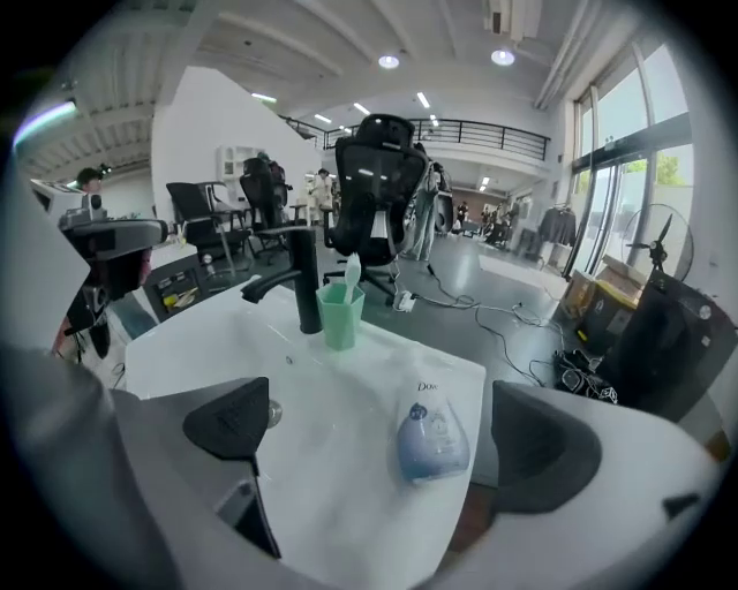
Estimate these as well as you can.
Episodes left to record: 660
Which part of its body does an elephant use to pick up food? Its trunk.
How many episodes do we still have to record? There are 660 episodes left to record.
Find the depth of the bottle at pixel (434, 433). Answer in inches. 5.8
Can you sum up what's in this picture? A fisheye view from a gripper over a white sink, with office chairs, cables and people in a big open workspace behind it.
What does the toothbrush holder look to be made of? It looks like it's made of plastic.
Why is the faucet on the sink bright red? It isn't red, it's black.
